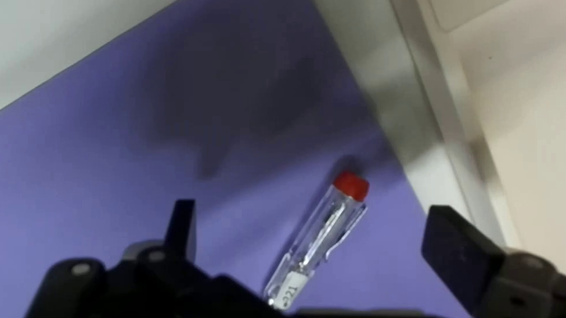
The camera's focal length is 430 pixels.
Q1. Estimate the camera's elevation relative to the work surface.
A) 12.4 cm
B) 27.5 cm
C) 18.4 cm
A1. C) 18.4 cm

